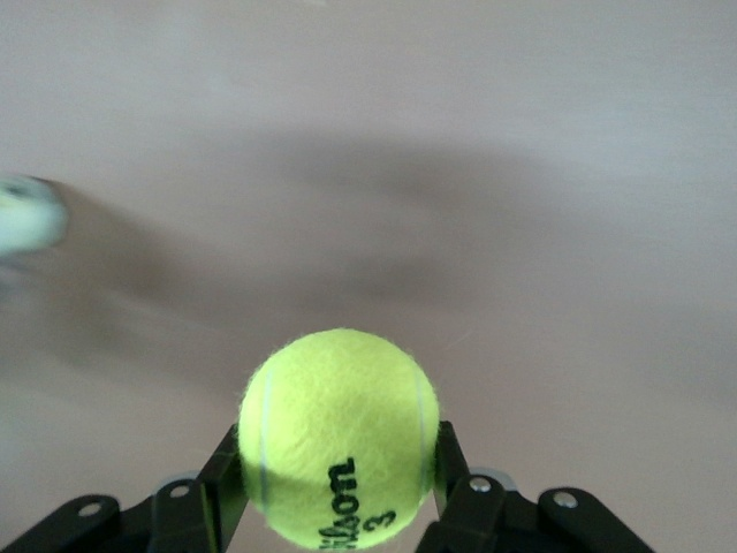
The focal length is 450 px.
How far back from the lens is the ball near (336,436)?
[A] 22.0 centimetres [B] 12.4 centimetres
B
Estimate, in the real 3D scene, the distance from the point at (124,411) to the ball near (336,436).
[A] 12.7 centimetres [B] 30.9 centimetres [C] 19.8 centimetres [D] 48.3 centimetres
D
How far is the point at (320,262) from where the picture was taken?
[A] 38.0 centimetres [B] 55.1 centimetres [C] 115.6 centimetres [D] 79.8 centimetres
A
Between the point at (334,93) and the point at (168,196), what's closest to the camera?
[A] the point at (334,93) [B] the point at (168,196)
A
depth of the point at (35,442)
[A] 57.3 centimetres [B] 35.2 centimetres
A
The point at (180,421) — depth?
[A] 48.3 centimetres [B] 382.8 centimetres [C] 96.3 centimetres [D] 192.0 centimetres
A
Is the point at (351,39) less than 20 centimetres out from the lens?
[A] No [B] Yes
A
Say how far the point at (180,421) is from the point at (168,196).
[A] 49.6 centimetres [B] 24.4 centimetres
B
